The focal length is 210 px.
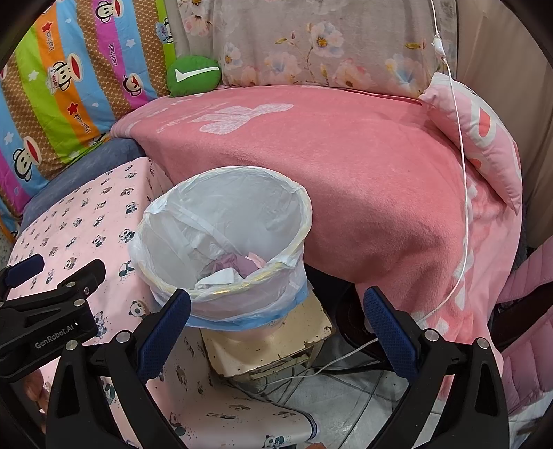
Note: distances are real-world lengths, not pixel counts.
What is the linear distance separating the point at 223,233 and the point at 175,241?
0.369 ft

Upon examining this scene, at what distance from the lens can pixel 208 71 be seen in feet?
3.269

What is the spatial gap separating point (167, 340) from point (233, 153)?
34.8 cm

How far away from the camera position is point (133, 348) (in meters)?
0.059

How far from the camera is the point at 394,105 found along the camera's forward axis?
0.553 meters

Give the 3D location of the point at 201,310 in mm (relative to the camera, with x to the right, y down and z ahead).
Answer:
(-75, 85, 194)

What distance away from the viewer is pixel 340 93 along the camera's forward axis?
0.656 metres

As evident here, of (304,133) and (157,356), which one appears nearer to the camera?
(157,356)

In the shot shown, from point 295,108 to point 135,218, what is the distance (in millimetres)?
468

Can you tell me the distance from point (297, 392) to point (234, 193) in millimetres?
754

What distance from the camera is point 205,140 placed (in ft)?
1.366

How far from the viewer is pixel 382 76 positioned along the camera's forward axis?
0.599m

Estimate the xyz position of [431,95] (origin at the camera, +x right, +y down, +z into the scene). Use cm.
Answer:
(32.7, -28.0, 30.6)

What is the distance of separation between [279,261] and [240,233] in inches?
9.50

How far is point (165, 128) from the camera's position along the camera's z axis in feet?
1.750

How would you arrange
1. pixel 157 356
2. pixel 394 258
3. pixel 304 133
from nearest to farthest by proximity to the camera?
pixel 157 356 < pixel 394 258 < pixel 304 133

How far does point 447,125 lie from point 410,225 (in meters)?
0.332

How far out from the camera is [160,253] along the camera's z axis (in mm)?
288

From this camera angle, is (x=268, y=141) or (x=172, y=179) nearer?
(x=268, y=141)

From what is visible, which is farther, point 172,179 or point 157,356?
point 172,179

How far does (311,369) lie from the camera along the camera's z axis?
0.699 metres

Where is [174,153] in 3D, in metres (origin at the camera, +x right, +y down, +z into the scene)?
(-0.268, -0.190, 0.503)

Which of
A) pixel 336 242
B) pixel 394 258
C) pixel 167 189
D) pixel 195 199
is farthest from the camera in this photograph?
pixel 167 189
